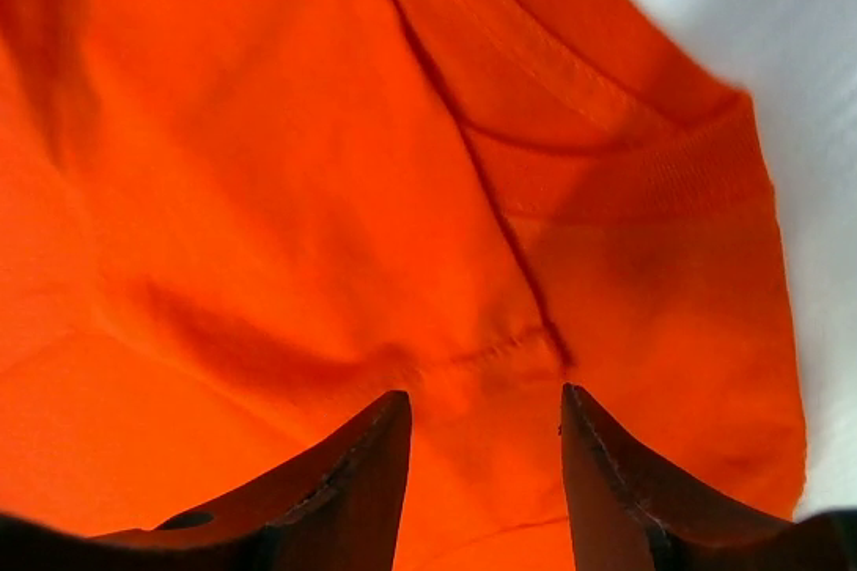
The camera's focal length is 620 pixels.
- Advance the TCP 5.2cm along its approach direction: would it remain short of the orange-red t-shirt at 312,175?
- yes
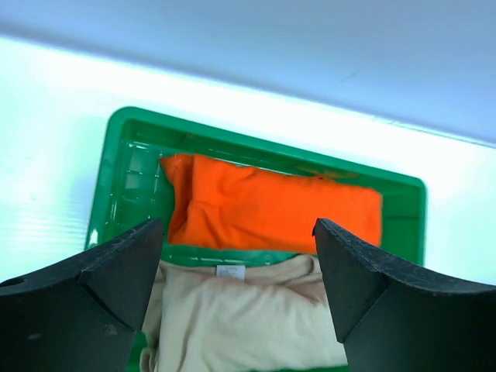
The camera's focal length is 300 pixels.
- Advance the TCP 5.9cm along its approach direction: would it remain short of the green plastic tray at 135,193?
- yes
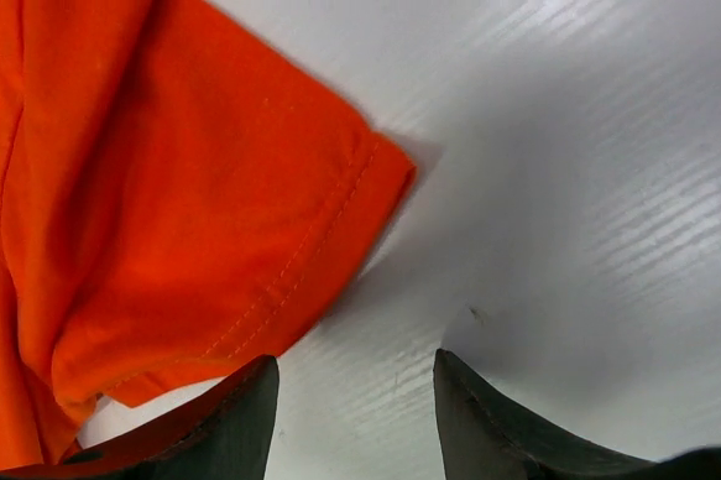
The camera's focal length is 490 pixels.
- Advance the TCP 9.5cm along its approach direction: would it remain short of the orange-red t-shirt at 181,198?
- no
